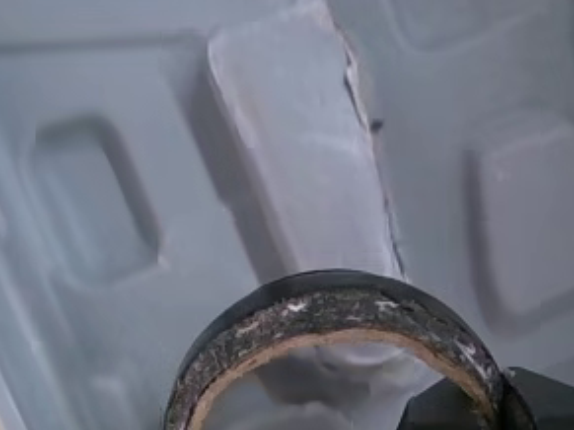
Operator: Which is the far one, the tape roll at 253,359 or the surface at 448,265? Format: JSON
Robot: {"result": "surface at 448,265"}
Operator: Looking at this photo, what's the depth of the surface at 267,75? Report lengths in cm. Format: JSON
Robot: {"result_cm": 11.3}
Operator: Depth-wise, the surface at 144,429 or the surface at 186,385: which comes first? Format: JSON
Robot: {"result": "surface at 186,385"}
Operator: Distance of the surface at 573,154 from the lens? Report lengths in cm. Format: JSON
Robot: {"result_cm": 12.0}
Operator: Estimate, in the real 3D scene, the distance from the surface at 525,241 to the tape roll at 253,359. Report lengths in cm. Format: JSON
Robot: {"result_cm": 5.4}
Operator: Give me the depth of the surface at 525,241. Report lengths in cm. Format: JSON
Robot: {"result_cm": 11.9}
Operator: From where this photo was taken, how far away is the surface at 30,409? Report lengths in cm. Format: JSON
Robot: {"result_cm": 10.2}
